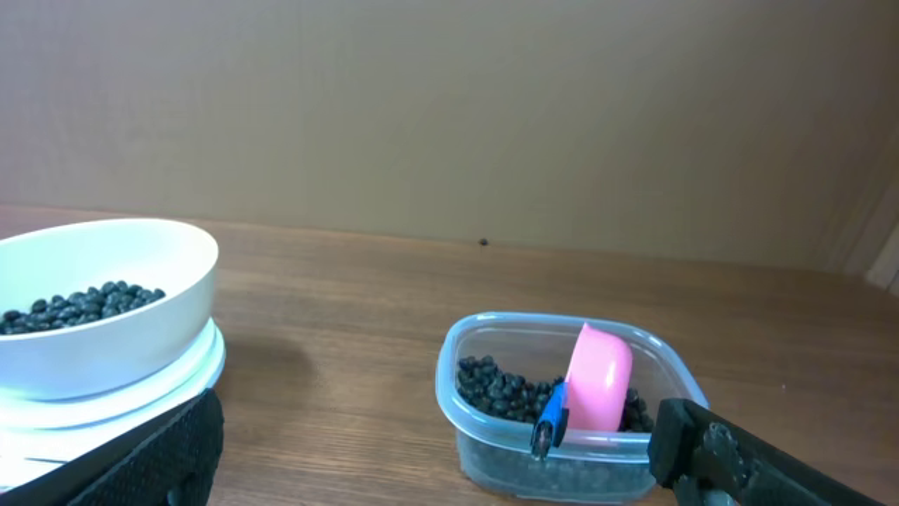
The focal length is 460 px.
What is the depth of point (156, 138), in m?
0.60
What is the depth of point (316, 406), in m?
0.34
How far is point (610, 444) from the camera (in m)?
0.24
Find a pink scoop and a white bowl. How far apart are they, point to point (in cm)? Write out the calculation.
Pink scoop: pixel (597, 378), depth ≈ 27.5 cm
White bowl: pixel (70, 363), depth ≈ 25.4 cm
Gap in the image plane ≈ 30.3 cm
Depth gap = 27.5 - 25.4 = 2.1 cm
Total distance = √(gap in the image plane² + depth gap²) = √(30.3² + 2.1²) = 30.4 cm
